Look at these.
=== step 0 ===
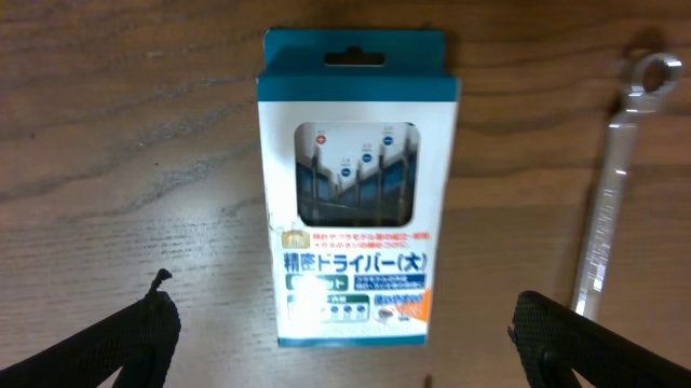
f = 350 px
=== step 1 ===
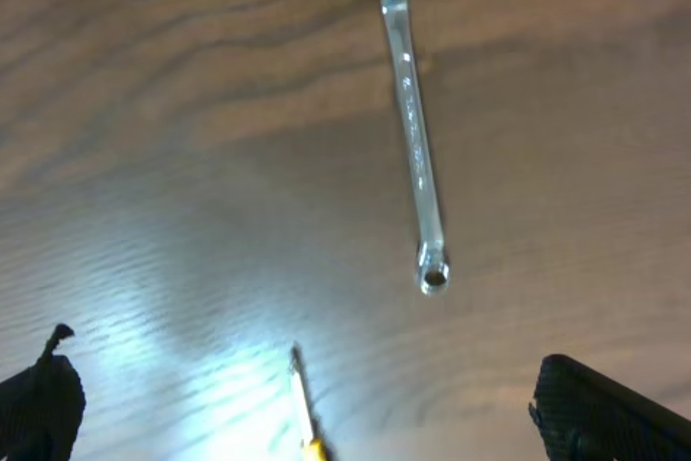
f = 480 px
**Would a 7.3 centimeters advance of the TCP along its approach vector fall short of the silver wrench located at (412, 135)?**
yes

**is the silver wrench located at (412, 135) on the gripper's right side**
yes

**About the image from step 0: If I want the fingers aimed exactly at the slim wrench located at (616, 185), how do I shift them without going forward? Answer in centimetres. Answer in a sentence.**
13.5 centimeters to the right and 0.3 centimeters up should do it.

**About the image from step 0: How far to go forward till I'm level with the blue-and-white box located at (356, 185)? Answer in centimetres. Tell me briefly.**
6.4 centimeters.

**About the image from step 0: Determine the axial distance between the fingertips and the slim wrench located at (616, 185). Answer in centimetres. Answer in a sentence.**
The slim wrench located at (616, 185) is 8.7 centimeters ahead.

